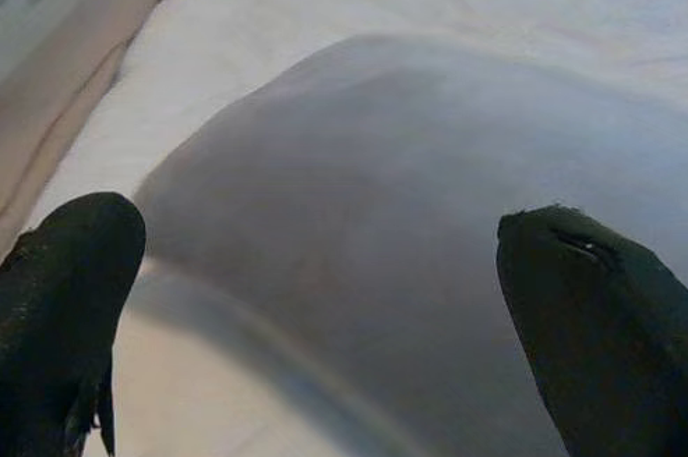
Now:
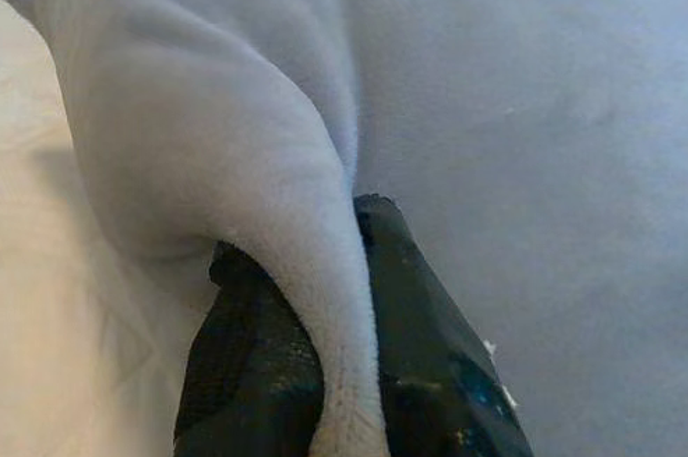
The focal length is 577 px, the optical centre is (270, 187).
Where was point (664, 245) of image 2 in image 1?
out of view
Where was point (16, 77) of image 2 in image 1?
[195, 109]
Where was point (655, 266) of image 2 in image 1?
out of view
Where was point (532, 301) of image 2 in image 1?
out of view
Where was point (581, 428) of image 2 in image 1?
out of view
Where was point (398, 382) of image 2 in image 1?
on the gripper
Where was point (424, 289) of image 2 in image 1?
on the gripper
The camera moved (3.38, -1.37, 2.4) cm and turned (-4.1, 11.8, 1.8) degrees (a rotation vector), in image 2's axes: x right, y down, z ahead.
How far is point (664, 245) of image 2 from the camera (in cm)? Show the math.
Match in image 1: out of view, so can't triangulate
Estimated depth ≈ 9.7 cm
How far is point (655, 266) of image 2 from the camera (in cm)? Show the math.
Match in image 1: out of view, so can't triangulate
Estimated depth ≈ 9.5 cm
